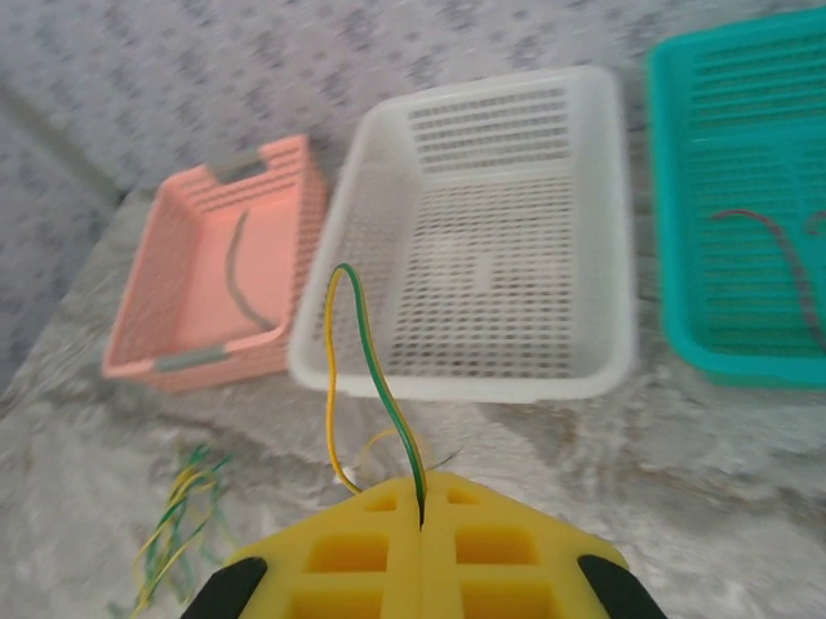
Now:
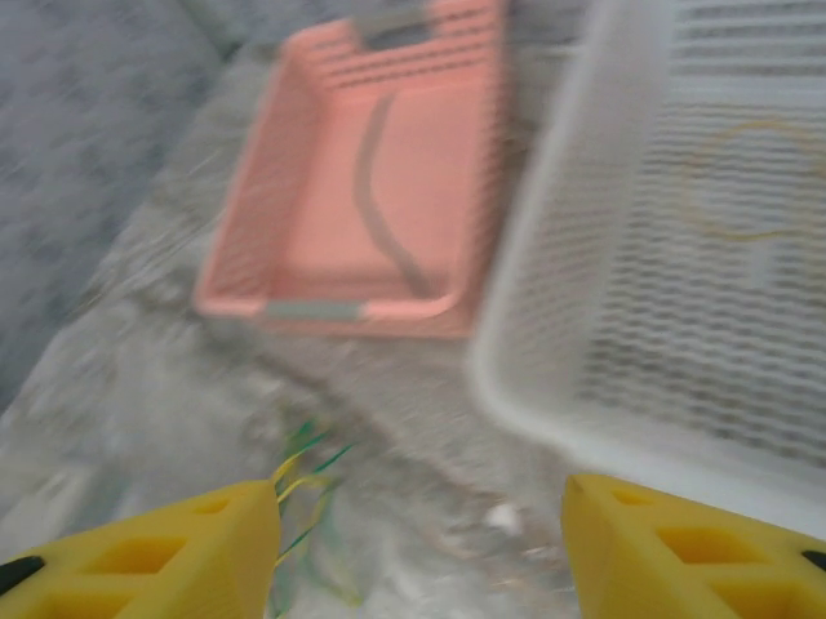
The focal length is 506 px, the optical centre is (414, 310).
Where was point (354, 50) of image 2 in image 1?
[214, 184]
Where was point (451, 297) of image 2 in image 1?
[283, 325]
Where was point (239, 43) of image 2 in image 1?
[126, 191]
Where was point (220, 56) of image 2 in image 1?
[111, 202]
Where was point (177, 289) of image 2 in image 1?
[86, 382]
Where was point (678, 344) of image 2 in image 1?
[441, 336]
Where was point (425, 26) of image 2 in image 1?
[262, 162]
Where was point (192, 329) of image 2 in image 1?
[101, 409]
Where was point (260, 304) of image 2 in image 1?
[151, 361]
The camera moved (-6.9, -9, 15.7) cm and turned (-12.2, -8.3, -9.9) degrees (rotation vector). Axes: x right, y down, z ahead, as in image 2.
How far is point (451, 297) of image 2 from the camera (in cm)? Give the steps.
In image 1: (283, 325)
Lens distortion: small
With the camera's turn undone = (283, 325) rotated by (12.2, 8.3, 9.9) degrees = (366, 201)
Parallax in y = 201 - 297 = -96 px
Pixels from centre = 201 - 310 = -109 px
Depth = (focal length × move down - pixels from centre × move ahead) / parallax = (506 × (-9) - (-109) × 15.7) / (-96) = (-4554 - (-1711.3)) / (-96) = -2842.7 / (-96) = 29.6 cm
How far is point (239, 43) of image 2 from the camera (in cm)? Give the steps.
In image 1: (126, 191)
Lens distortion: small
With the camera's turn undone = (126, 191) rotated by (12.2, 8.3, 9.9) degrees = (230, 38)
Parallax in x = 230 - 239 = -9 px, too small to triangulate
Depth ≈ 69.4 cm
